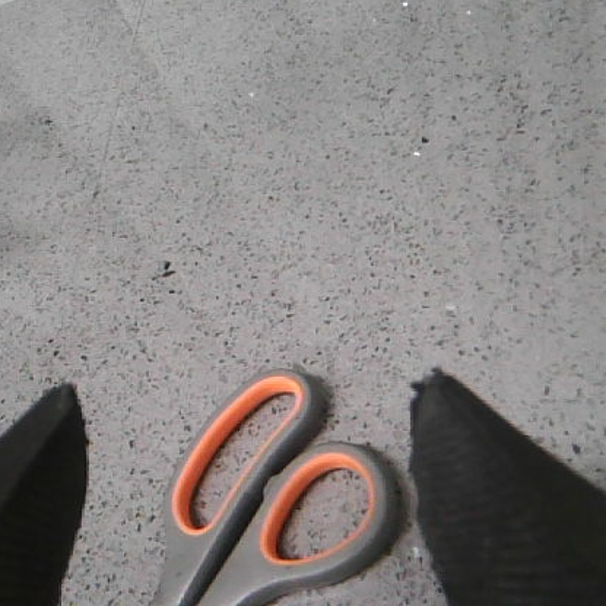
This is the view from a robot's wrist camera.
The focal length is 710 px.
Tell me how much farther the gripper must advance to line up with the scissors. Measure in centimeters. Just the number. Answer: 8.7
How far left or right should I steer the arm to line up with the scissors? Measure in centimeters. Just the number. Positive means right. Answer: -0.8
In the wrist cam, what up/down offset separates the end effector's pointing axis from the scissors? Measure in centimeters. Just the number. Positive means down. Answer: +11.2
